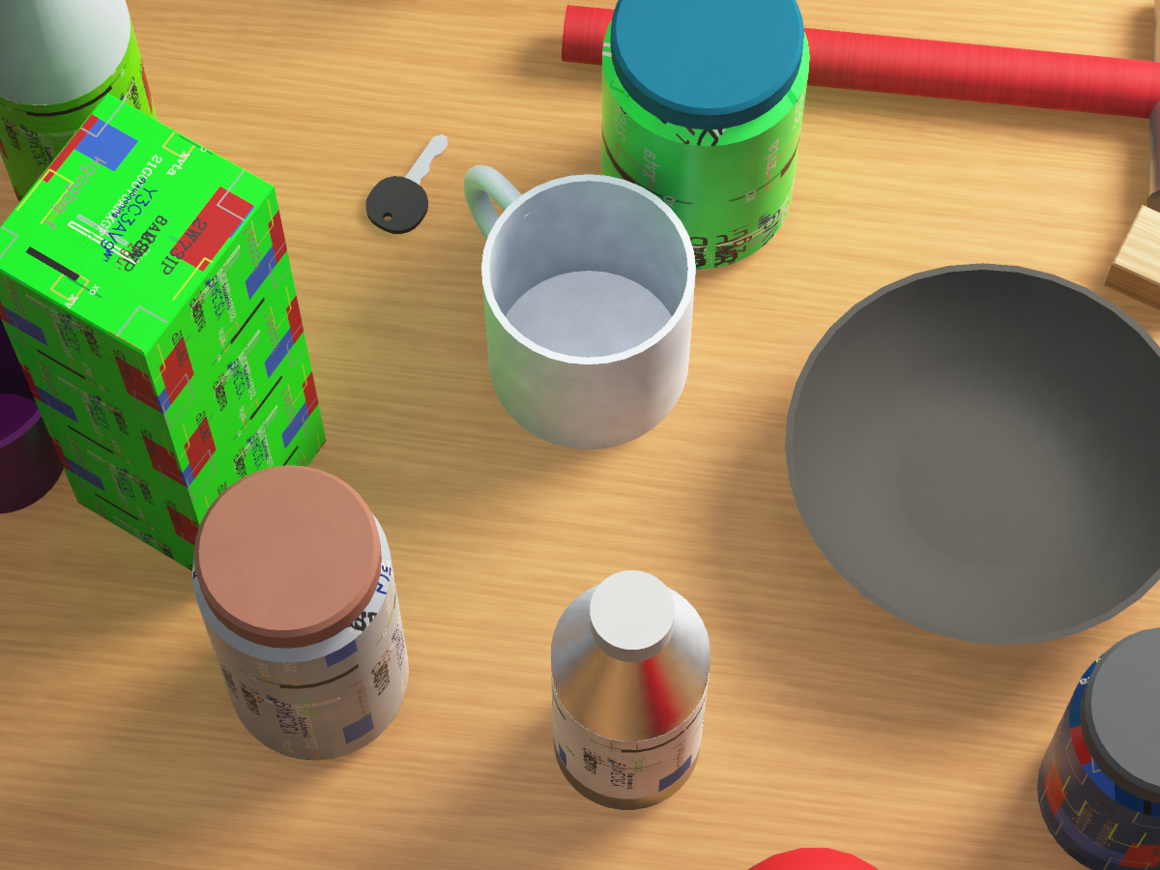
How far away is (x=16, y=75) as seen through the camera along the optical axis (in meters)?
1.10

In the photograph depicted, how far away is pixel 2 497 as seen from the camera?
1158 millimetres

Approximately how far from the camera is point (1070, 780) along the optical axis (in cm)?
106.4

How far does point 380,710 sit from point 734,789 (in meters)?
0.14

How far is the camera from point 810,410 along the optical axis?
3.822 ft

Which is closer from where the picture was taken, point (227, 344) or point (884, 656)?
point (227, 344)

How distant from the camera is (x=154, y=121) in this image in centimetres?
100.5

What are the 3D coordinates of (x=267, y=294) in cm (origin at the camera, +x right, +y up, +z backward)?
(-11.4, 5.1, -104.3)

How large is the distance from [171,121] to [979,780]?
454 millimetres

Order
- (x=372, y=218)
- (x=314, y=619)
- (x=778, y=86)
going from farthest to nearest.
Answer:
(x=372, y=218) > (x=778, y=86) > (x=314, y=619)

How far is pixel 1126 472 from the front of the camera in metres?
1.17

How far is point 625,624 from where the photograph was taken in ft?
3.30

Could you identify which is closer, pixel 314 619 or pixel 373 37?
pixel 314 619

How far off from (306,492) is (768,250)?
0.29 m

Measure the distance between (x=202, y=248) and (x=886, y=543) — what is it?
1.091 ft

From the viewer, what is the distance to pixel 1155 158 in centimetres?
122.6

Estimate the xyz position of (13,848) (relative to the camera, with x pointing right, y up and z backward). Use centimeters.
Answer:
(-22.3, -16.3, -112.2)
